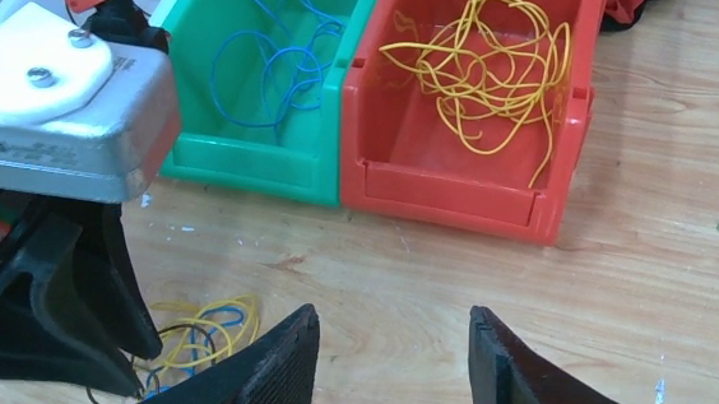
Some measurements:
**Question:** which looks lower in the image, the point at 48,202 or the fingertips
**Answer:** the fingertips

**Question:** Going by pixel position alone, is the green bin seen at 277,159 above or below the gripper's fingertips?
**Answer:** above

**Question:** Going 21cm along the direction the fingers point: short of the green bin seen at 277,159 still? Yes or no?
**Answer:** no

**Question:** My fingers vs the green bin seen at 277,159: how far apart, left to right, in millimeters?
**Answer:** left by 73mm

